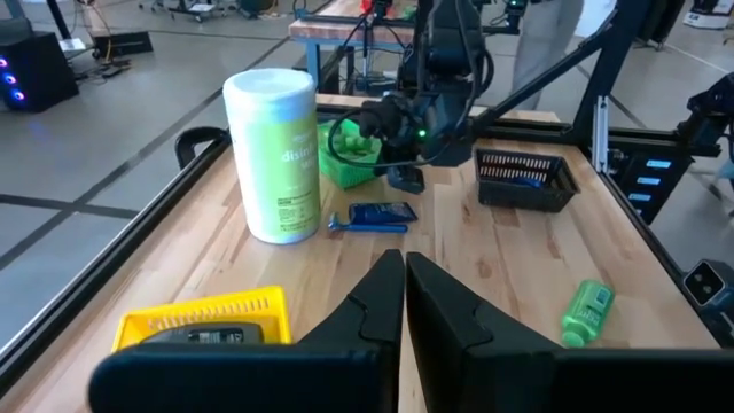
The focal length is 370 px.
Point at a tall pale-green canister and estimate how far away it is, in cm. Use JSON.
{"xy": [268, 93], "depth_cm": 40.6}
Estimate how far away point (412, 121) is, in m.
0.52
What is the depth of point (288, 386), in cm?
3.5
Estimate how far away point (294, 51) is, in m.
4.53
